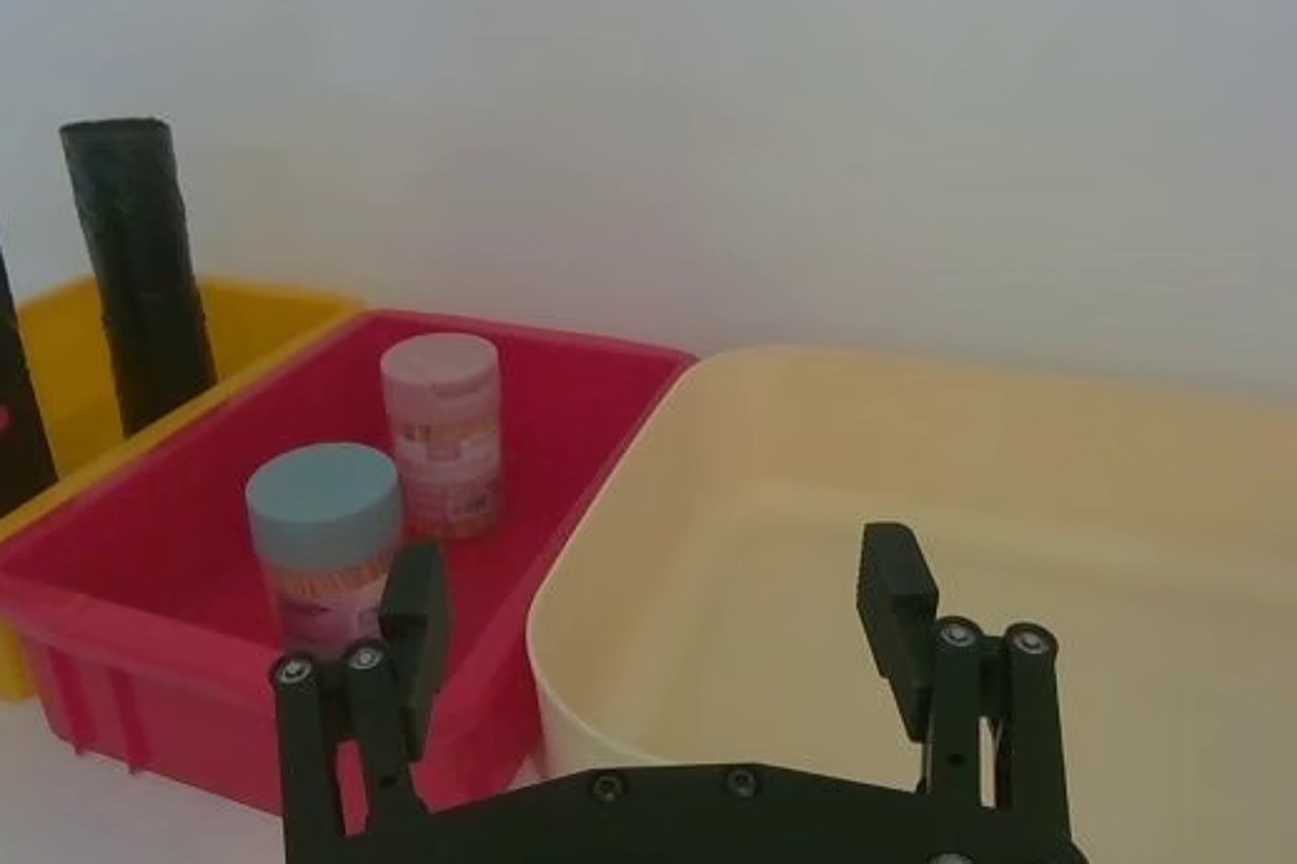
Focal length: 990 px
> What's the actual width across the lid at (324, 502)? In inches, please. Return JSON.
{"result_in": 1.8}
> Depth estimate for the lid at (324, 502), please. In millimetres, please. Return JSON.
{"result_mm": 311}
